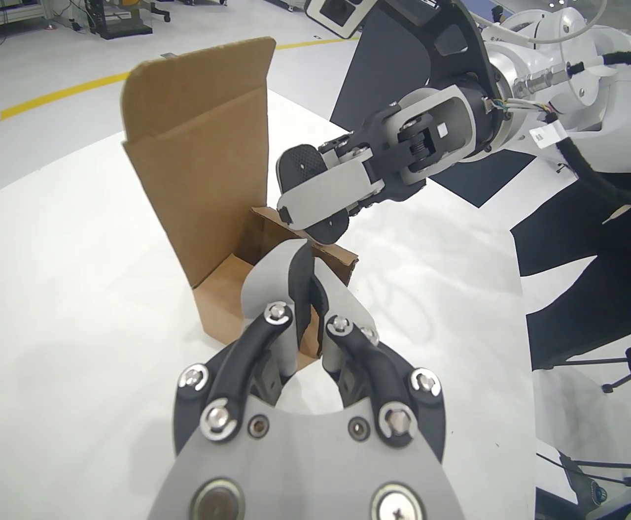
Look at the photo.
Which object has the greater depth, pixel (166,383) or the brown corrugated cardboard carton @ (217,290)? Reply in plain English.
Pixel (166,383) is the more distant one.
Can you estimate how far the brown corrugated cardboard carton @ (217,290) is from pixel (123,442)? Round it. Reply in plain English.
Roughly 5 inches in a straight line.
What's the distance from my viewpoint to pixel (457,330)? Round it. Reply in plain English.
It's about 11 inches away.
Along the viewing direction, how far away is pixel (123,442)? Round it. Reply in plain English.
About 6 inches from the camera.
Could you work out the distance between pixel (505,38) and pixel (328,127)? Round it. Reply in plain English.
Around 13 inches.
Work out how far pixel (457,330) is from pixel (166,383). Round it. Reply in plain English.
approx 12 inches
what is distance of pixel (505,38) to the camera
Round it. Reply in plain English.
It's roughly 6 inches from the lens.
